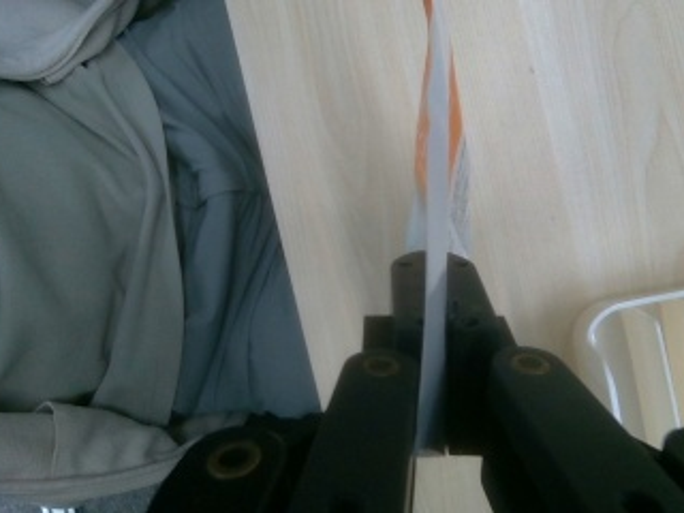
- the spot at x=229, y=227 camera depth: 37.9 centimetres
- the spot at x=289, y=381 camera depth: 40.4 centimetres
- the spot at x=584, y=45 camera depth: 27.9 centimetres
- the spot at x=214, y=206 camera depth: 37.3 centimetres
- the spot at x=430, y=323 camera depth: 8.5 centimetres
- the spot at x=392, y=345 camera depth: 8.5 centimetres
